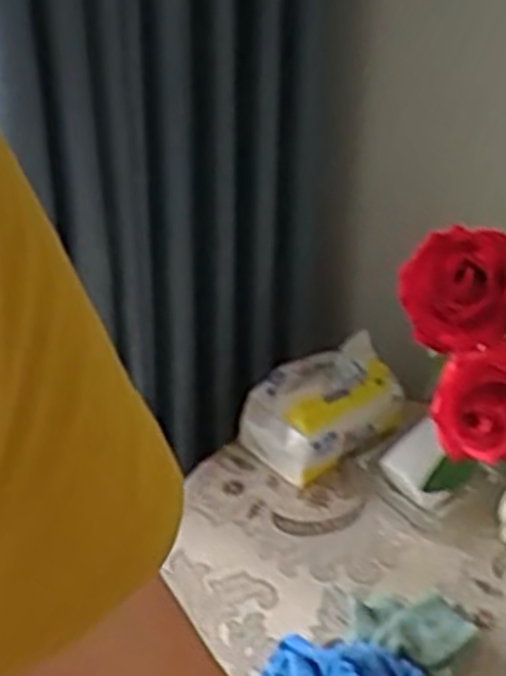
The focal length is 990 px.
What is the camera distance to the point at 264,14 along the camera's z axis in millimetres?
843

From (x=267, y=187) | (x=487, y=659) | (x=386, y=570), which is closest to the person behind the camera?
(x=487, y=659)

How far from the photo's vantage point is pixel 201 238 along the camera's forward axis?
37.13 inches

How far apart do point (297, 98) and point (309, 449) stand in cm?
32.0

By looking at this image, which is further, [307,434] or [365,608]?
[307,434]

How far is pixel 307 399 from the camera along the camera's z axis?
889 mm

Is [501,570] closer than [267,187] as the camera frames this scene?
Yes

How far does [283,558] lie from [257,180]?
346mm

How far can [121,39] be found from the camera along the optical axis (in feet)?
2.529

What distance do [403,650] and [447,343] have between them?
34.7 cm

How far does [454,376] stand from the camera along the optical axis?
0.487 m

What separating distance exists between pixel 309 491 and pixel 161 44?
1.343ft

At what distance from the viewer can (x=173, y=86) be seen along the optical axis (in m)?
0.825

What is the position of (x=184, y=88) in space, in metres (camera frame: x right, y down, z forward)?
(-0.055, -0.203, 0.835)

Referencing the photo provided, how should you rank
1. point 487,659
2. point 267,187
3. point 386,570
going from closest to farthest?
point 487,659 → point 386,570 → point 267,187

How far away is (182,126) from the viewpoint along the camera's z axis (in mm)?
849

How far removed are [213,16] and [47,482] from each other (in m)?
0.664

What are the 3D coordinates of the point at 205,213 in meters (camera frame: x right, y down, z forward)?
(-0.043, -0.112, 0.918)

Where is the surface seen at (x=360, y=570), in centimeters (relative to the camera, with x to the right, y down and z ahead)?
(9.4, 20.4, 85.5)

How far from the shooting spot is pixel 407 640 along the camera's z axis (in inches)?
29.91

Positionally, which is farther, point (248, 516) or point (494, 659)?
point (248, 516)

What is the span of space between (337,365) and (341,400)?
3.8 cm

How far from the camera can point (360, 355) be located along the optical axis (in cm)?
95.1
